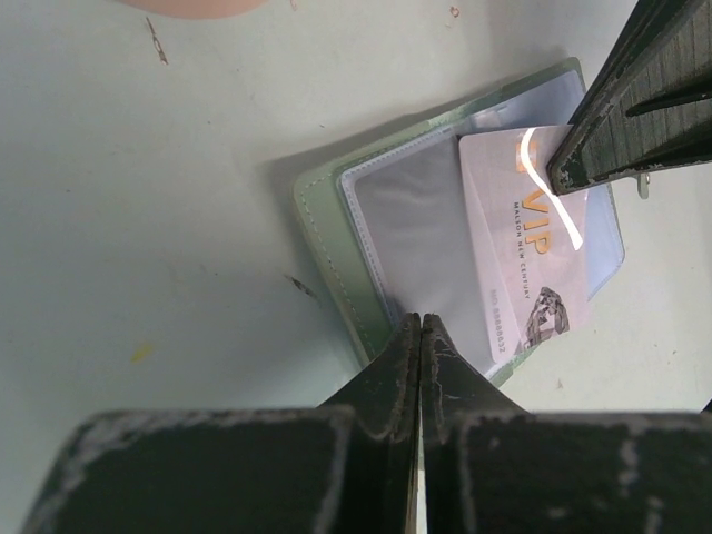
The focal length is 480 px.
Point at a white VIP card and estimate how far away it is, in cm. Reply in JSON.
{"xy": [526, 223], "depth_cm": 18.5}
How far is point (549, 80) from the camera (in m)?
0.194
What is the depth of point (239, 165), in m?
0.127
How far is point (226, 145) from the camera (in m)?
0.124
